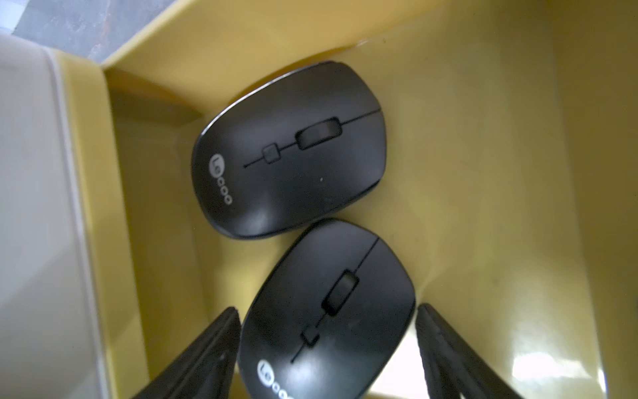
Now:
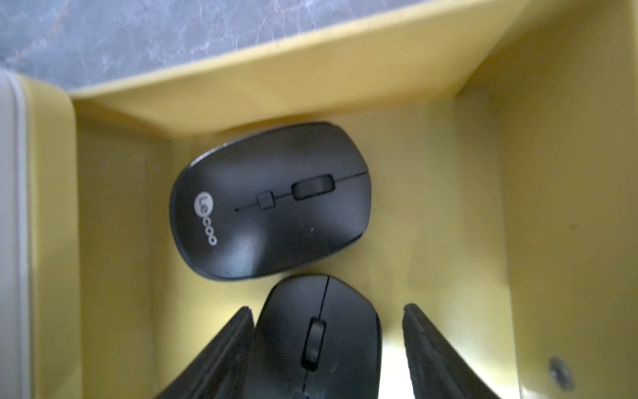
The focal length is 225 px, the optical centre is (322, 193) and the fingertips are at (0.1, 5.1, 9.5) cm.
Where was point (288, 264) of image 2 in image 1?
[303, 219]
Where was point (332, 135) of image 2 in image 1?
[337, 74]
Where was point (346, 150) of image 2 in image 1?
[353, 88]
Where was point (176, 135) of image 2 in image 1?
[207, 105]
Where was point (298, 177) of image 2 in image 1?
[302, 125]
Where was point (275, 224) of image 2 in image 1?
[284, 177]
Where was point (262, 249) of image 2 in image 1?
[275, 204]
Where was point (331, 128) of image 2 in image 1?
[336, 67]
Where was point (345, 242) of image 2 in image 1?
[361, 190]
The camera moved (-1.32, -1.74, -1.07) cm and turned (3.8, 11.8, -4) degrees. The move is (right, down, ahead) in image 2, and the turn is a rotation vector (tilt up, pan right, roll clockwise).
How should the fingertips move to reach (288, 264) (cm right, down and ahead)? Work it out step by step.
Match in image 1: (303, 219)
Lens distortion: small
Corrected for the turn = (303, 219) rotated by (-3.8, -11.8, 4) degrees = (252, 233)
Shift in x = 252 − 288 = -36 px
Pixels from centre = 252 − 322 = -70 px
Depth = (focal length × move right − pixels from centre × move ahead) / shift = (225 × (-1.32) − (-70) × (-1.07)) / (-36) = (-297 − 74.9) / (-36) = -371.9 / (-36) = 10.3 cm
Right of the camera ≈ -1.6 cm
Down from the camera ≈ 3.0 cm
From the fingertips = (right, down, depth) − fingertips = (-1.6, 3.0, 10.3) − (0.1, 5.1, 9.5) = (-1.7, -2.1, 0.8) cm
Would closing now pinch that exact spot? no
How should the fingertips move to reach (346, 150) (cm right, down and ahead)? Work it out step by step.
Match in image 1: (353, 88)
Lens distortion: small, but non-square pixels can throw off triangulation
Estimated depth ≈ 9.7 cm
Right of the camera ≈ 1.0 cm
Down from the camera ≈ -1.7 cm
From the fingertips = (right, down, depth) − fingertips = (1.0, -1.7, 9.7) − (0.1, 5.1, 9.5) = (0.9, -6.8, 0.2) cm
Would closing now pinch that exact spot? no
